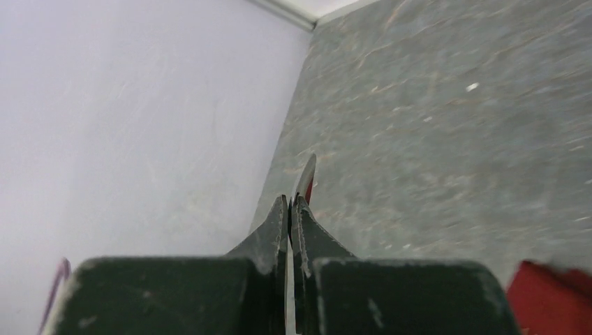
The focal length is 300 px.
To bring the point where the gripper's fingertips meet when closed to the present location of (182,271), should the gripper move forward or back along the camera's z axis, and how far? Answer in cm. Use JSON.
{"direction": "back", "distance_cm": 11.6}

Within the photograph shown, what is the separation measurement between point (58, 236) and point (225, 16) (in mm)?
627

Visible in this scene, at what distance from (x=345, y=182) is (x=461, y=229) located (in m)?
0.20

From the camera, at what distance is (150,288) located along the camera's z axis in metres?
0.03

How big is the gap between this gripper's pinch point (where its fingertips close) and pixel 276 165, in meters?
0.56

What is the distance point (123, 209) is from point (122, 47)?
36.4 cm

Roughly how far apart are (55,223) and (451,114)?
2.619 feet

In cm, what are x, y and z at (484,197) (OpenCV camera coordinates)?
(17.0, 2.6, 26.9)

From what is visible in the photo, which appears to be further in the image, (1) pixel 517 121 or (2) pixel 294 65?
(2) pixel 294 65

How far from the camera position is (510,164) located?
10.05 inches

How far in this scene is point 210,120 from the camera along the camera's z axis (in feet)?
2.43

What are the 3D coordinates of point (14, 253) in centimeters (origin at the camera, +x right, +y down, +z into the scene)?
(-60.4, 18.3, 64.6)

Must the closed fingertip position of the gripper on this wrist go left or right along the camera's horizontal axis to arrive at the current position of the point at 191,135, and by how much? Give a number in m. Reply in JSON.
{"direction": "left", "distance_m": 0.248}

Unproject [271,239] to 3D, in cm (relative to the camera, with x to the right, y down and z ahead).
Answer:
(-0.7, 2.1, 9.0)

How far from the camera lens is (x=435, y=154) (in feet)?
1.07

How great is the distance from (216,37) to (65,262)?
0.63m

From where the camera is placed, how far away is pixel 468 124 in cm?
29.9

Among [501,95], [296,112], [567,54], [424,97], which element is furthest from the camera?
[296,112]

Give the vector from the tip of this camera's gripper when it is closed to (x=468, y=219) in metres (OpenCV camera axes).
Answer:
(0.162, 0.030, 0.126)

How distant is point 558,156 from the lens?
0.745 feet

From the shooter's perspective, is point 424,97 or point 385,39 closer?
point 424,97

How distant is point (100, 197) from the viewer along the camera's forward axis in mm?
686

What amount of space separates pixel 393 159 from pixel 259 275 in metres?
0.36

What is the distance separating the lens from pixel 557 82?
24.0cm

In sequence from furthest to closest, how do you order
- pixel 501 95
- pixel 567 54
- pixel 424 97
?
pixel 424 97 → pixel 501 95 → pixel 567 54

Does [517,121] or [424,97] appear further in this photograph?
[424,97]

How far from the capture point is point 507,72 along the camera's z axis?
277 mm
